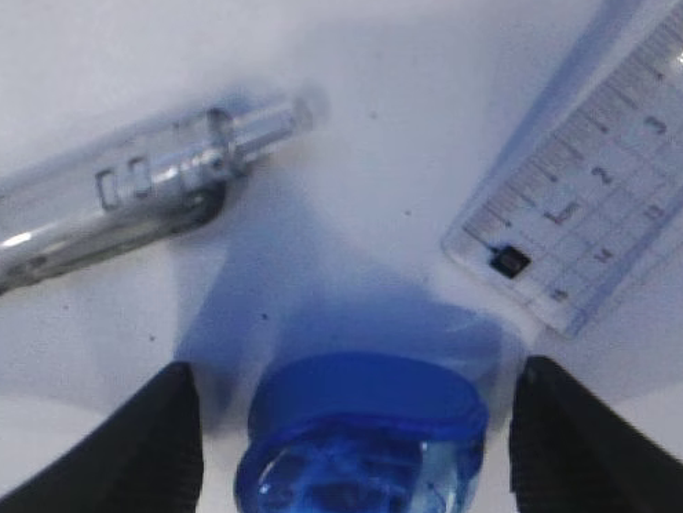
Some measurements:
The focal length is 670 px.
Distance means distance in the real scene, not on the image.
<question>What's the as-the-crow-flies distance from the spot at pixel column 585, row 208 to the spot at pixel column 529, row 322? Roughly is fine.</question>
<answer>Around 0.02m</answer>
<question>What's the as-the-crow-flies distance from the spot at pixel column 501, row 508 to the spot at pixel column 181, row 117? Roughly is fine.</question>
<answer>Around 0.10m</answer>
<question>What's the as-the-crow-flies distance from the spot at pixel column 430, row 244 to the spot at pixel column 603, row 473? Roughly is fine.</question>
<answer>Around 0.04m</answer>
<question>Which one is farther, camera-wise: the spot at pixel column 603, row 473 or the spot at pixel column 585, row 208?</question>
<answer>The spot at pixel column 585, row 208</answer>
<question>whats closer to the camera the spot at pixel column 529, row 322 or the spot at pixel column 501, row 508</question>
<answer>The spot at pixel column 529, row 322</answer>
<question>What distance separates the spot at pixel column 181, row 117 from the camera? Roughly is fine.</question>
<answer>Around 0.10m</answer>
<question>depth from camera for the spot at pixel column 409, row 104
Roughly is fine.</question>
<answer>Around 0.10m</answer>
